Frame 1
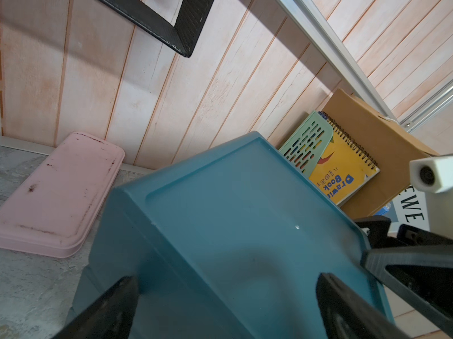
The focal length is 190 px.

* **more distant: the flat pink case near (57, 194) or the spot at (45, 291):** flat pink case near (57, 194)
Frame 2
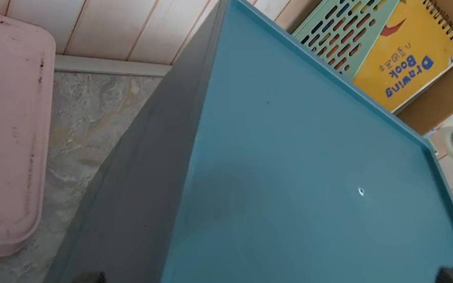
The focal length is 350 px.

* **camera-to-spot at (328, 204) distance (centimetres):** 15.8
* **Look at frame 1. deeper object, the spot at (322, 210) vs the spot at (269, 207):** spot at (322, 210)
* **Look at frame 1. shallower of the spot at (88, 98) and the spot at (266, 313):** spot at (266, 313)
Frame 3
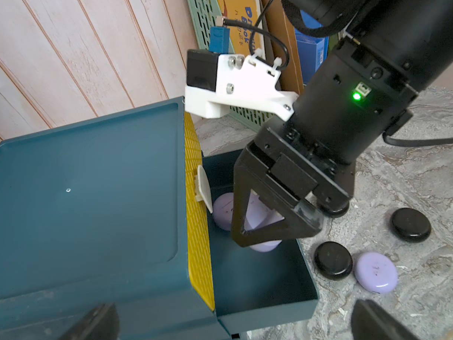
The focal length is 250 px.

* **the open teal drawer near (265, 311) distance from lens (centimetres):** 20.3
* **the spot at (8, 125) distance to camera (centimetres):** 41.1
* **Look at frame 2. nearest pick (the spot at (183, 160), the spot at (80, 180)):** spot at (183, 160)
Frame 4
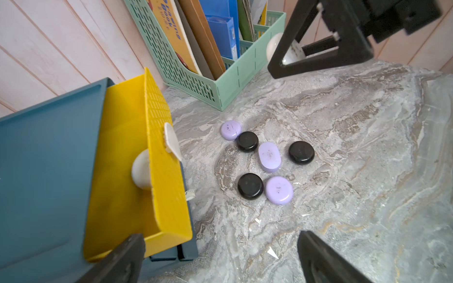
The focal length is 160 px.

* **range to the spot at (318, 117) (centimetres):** 38.6
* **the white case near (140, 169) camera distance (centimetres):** 17.1
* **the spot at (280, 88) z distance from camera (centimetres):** 45.2
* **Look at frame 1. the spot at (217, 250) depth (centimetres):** 9.5
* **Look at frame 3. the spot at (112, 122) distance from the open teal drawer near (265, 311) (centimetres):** 21.9
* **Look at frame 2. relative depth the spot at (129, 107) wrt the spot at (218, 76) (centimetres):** 25.5
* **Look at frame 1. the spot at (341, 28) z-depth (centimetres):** 37.7
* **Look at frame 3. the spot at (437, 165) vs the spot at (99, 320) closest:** spot at (99, 320)
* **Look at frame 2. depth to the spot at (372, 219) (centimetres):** 17.1
